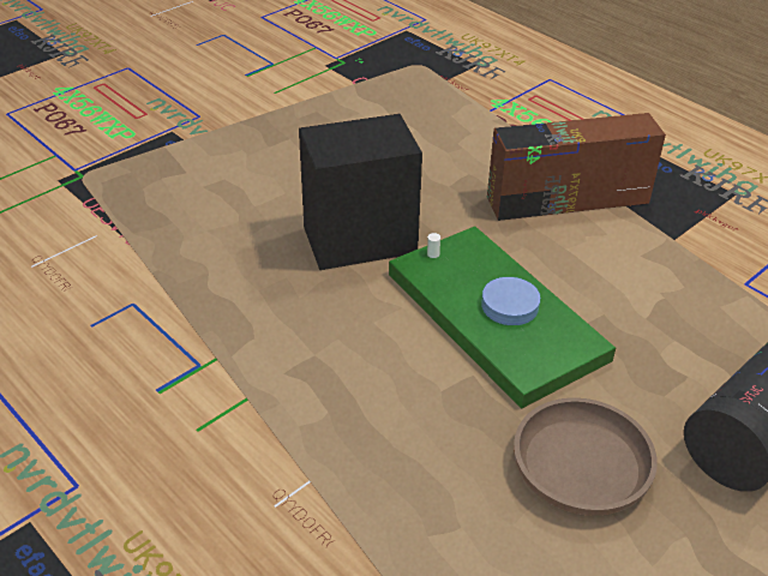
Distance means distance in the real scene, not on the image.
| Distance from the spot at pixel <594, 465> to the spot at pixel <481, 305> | 141 mm |
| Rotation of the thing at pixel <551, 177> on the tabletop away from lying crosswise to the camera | 11° |
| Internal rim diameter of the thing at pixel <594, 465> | 76 mm |
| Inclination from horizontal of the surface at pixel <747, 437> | 89° |
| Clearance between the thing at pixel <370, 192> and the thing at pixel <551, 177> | 72 mm |
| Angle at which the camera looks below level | 42° |
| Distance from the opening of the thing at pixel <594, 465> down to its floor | 12 mm |
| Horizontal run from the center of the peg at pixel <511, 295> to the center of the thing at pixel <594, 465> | 131 mm |
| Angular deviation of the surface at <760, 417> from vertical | 75° |
